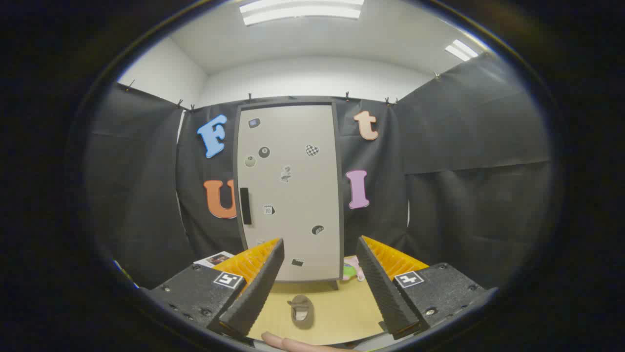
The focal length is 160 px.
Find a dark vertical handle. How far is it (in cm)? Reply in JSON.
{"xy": [245, 205], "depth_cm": 52.2}
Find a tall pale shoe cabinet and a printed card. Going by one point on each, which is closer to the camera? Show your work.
Tall pale shoe cabinet: pixel (289, 191), depth: about 53.6 cm
Printed card: pixel (215, 258), depth: about 69.6 cm
Depths: 53.6 < 69.6
Closer: tall pale shoe cabinet
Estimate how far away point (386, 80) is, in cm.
159.7
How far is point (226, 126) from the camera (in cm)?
105.9
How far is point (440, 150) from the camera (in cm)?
76.2
